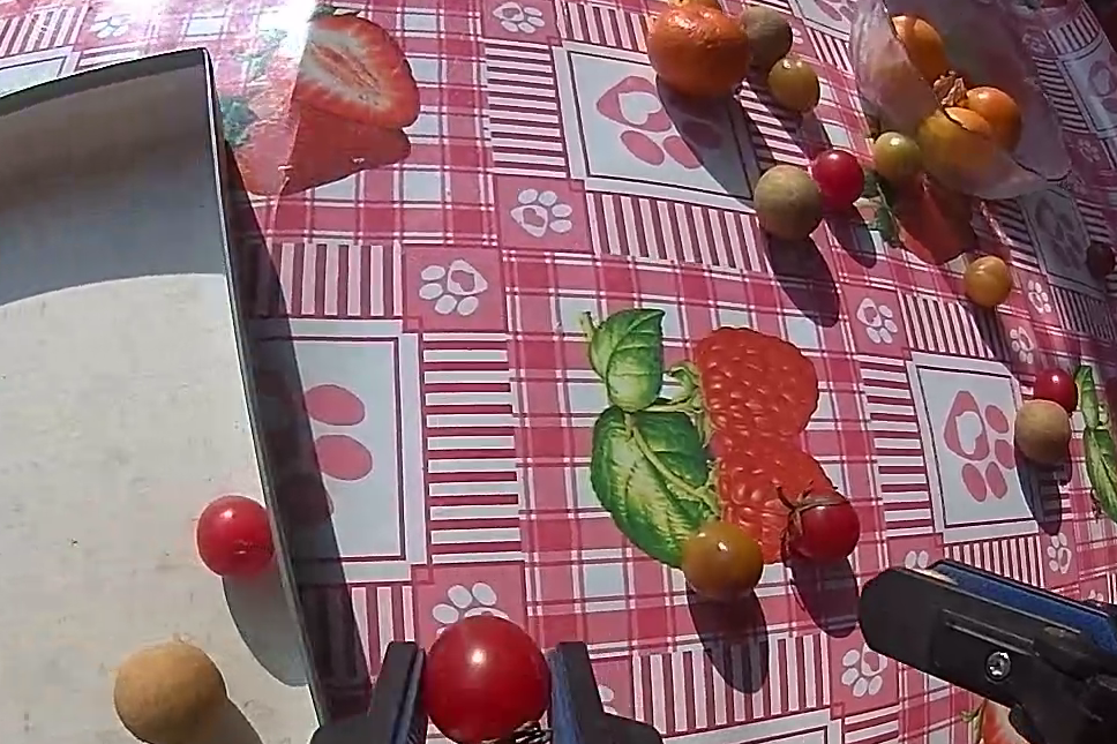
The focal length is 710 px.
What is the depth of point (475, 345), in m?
0.200
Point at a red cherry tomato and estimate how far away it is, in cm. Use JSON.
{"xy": [484, 668], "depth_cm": 11.7}
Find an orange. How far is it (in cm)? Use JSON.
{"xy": [696, 49], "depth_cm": 20.9}
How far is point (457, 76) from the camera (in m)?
0.220
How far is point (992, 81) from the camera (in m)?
0.253
